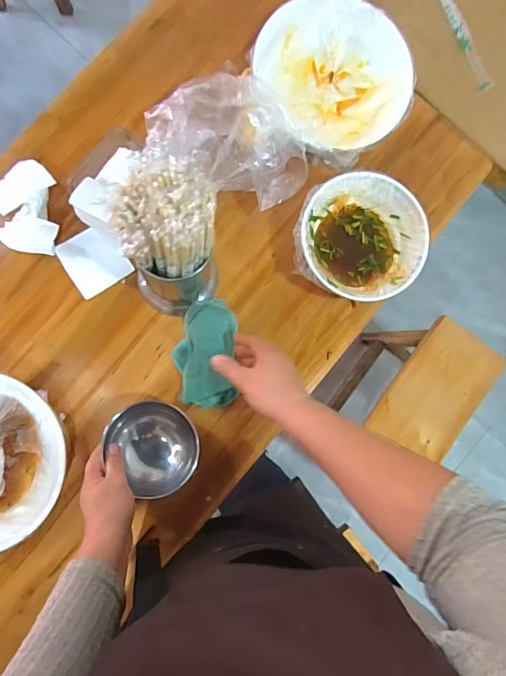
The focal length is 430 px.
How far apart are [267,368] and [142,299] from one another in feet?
0.82

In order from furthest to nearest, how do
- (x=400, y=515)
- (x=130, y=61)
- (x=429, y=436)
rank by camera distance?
1. (x=429, y=436)
2. (x=130, y=61)
3. (x=400, y=515)

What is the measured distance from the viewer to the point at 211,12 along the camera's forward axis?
72.4 cm

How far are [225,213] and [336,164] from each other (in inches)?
7.53

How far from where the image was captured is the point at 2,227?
2.058 feet

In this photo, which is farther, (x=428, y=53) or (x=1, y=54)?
(x=1, y=54)

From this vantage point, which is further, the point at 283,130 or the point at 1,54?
the point at 1,54

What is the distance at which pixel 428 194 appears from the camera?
0.74 meters

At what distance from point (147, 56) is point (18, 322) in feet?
1.53

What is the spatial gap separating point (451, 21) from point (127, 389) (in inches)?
32.04

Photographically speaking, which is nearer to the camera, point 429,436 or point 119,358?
point 119,358

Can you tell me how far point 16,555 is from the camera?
588mm

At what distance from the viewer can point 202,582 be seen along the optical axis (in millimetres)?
367

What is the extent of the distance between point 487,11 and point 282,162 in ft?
1.64

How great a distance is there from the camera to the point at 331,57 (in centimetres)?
72.2

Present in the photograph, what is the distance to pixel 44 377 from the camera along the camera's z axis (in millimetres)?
617

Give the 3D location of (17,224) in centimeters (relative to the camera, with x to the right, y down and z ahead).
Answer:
(-34.5, -16.4, 62.1)

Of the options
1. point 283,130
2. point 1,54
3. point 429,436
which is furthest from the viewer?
point 1,54

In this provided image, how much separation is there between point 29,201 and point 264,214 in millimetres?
347

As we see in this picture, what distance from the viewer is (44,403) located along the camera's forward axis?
0.59 m

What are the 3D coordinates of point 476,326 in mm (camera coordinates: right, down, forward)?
(758, -35, 1485)

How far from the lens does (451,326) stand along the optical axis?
1.01 m

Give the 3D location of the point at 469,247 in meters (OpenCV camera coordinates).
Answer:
(0.693, -0.286, 1.422)
